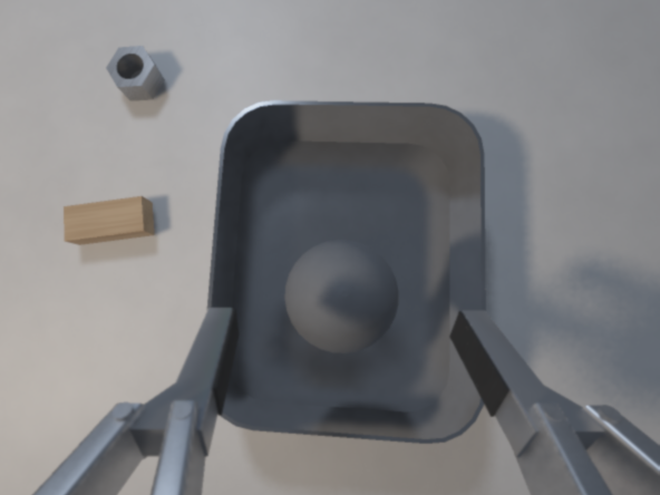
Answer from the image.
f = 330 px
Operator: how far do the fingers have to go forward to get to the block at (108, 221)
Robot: About 11.9 cm
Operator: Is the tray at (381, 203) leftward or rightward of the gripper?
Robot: Right
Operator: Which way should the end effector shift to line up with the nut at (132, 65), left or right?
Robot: Left
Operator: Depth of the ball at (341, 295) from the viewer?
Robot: About 16.2 cm
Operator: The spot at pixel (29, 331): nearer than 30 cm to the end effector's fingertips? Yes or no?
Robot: Yes
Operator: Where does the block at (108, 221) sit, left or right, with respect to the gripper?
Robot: Left
